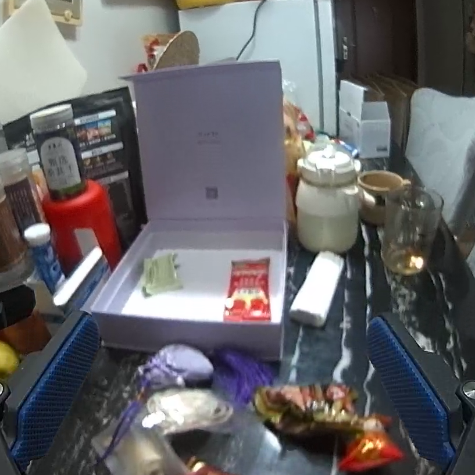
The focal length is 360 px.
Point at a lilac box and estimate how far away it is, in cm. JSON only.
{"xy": [210, 123], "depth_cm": 50.4}
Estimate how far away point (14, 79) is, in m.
0.514
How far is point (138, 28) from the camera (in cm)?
96.8
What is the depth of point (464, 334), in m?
0.352
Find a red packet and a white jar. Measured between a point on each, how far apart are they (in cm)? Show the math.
Red packet: pixel (248, 288), depth ≈ 46.7 cm
White jar: pixel (329, 194), depth ≈ 48.3 cm
Gap in the image plane ≈ 16.9 cm
Depth gap = 48.3 - 46.7 = 1.6 cm
Distance = √(gap in the image plane² + depth gap²) = √(16.9² + 1.6²) = 17.0 cm
